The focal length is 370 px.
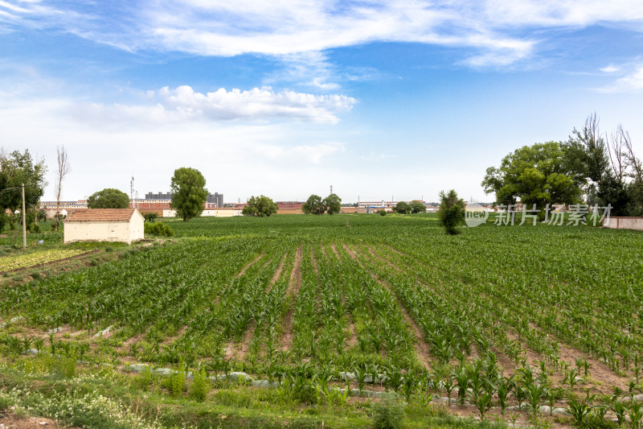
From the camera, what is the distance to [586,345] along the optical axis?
29.6 ft

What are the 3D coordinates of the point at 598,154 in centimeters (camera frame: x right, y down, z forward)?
(4100, -893, 5462)

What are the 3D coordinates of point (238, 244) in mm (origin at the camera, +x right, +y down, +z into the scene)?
(-7050, 2520, 31266)

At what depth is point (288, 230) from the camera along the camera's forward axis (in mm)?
50250

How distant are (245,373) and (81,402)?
2878mm

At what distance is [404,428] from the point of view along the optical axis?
17.8 ft

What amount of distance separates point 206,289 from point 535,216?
5552cm

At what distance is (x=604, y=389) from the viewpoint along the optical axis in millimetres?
7016

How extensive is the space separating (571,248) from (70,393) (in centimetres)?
3029

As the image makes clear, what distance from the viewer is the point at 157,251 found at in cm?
2647

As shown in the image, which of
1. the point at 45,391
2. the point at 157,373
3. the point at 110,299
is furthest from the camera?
the point at 110,299

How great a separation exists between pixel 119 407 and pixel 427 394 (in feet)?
16.9

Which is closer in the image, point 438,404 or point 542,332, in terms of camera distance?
point 438,404

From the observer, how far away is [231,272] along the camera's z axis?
1850 cm

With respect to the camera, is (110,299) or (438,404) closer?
(438,404)

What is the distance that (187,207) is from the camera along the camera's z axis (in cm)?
7100

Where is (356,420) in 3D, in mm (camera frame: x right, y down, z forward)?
(532, 3129, 5609)

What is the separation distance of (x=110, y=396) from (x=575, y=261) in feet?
74.4

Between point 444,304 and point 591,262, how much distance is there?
12943 millimetres

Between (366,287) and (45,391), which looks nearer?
(45,391)

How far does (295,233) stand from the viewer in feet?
145

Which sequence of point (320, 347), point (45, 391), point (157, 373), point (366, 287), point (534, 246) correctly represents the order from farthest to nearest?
point (534, 246)
point (366, 287)
point (320, 347)
point (157, 373)
point (45, 391)

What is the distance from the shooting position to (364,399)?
21.8ft
